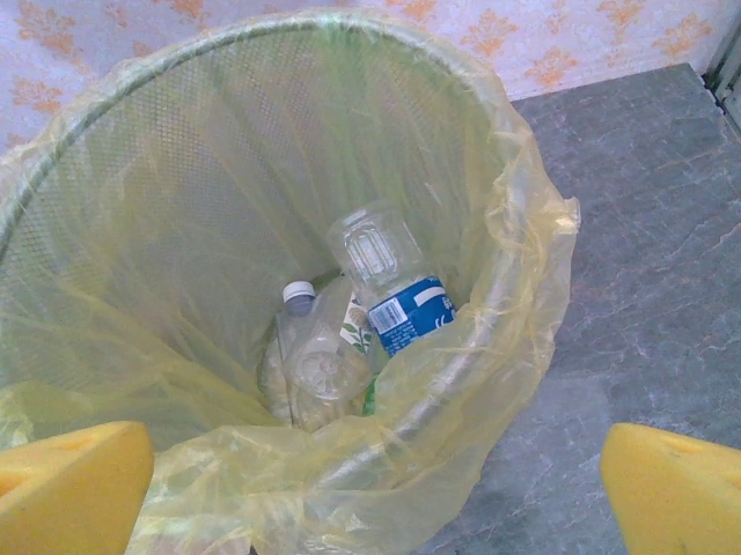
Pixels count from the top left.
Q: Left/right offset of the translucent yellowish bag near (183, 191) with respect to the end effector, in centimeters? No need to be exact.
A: Left by 14 cm
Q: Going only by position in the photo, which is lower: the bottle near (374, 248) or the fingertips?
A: The fingertips
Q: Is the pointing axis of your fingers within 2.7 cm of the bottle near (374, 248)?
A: Nope
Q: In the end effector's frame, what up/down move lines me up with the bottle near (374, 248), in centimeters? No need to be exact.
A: Down by 6 cm
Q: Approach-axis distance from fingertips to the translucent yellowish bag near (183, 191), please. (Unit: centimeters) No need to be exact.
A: 25 cm
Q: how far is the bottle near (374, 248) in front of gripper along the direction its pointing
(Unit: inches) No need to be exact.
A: 10 in
